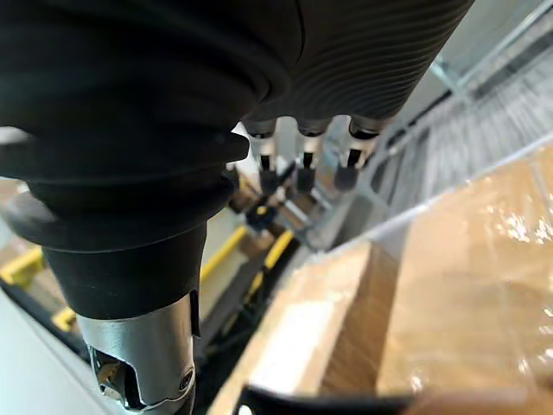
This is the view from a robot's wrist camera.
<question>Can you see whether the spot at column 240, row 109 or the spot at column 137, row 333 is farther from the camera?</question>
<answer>The spot at column 137, row 333.</answer>
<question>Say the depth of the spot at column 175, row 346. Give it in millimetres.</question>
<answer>Around 120mm.</answer>
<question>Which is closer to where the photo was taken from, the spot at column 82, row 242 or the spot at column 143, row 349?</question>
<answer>The spot at column 82, row 242.</answer>
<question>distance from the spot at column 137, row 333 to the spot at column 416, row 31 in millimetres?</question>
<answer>Around 130mm.</answer>
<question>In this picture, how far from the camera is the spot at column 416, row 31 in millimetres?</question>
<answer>Around 60mm.</answer>
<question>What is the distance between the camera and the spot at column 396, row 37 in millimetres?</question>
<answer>Around 61mm.</answer>
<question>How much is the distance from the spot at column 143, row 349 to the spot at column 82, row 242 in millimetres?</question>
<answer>Around 65mm.</answer>
